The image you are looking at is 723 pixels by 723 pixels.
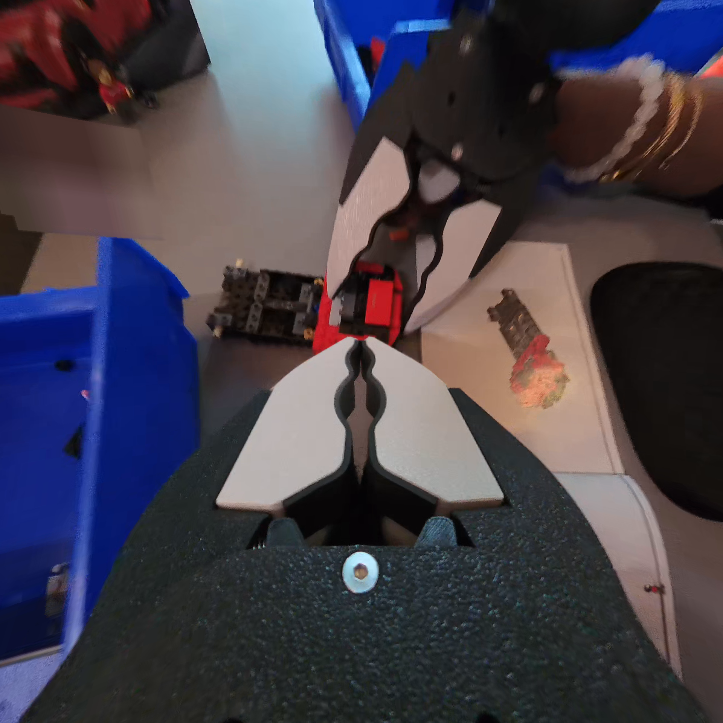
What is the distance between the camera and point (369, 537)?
0.177 metres

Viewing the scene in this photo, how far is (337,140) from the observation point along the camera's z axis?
28.7 cm

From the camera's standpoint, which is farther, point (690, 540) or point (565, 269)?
point (565, 269)

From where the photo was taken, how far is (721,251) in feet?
0.855

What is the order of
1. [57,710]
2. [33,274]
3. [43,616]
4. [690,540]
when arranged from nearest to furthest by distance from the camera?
1. [57,710]
2. [43,616]
3. [690,540]
4. [33,274]

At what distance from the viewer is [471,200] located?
181mm

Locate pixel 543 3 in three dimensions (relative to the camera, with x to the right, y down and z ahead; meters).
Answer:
(0.049, -0.097, 0.082)

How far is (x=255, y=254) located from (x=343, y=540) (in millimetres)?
212

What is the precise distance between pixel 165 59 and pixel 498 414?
0.428 meters

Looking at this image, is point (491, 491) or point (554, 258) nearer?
point (491, 491)

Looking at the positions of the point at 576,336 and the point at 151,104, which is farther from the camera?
the point at 151,104

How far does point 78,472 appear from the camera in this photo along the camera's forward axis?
0.580 ft

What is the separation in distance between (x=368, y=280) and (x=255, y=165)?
0.168 metres

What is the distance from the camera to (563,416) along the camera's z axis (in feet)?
0.672

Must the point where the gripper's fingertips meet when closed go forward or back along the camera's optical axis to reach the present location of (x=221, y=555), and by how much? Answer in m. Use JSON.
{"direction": "back", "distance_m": 0.088}

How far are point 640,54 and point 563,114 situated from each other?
9.4cm

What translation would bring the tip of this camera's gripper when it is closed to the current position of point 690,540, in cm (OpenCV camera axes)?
(20.0, 11.8, 4.0)

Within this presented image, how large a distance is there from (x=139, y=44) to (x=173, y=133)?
0.071 metres

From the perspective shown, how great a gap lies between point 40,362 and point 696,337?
44.1 cm

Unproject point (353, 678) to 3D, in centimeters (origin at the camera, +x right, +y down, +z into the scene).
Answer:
(-0.1, 4.1, 4.0)

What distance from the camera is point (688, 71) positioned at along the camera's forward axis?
0.781ft

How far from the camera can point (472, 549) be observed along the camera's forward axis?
0.052 meters

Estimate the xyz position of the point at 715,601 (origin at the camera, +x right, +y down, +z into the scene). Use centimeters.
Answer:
(20.3, 13.8, 17.4)

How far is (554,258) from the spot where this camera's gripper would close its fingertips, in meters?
0.205

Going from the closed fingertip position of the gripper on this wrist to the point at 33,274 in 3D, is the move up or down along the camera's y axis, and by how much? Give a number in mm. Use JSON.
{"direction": "up", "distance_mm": 56}

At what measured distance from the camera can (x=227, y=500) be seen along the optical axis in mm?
65

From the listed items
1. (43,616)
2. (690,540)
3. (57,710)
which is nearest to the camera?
(57,710)
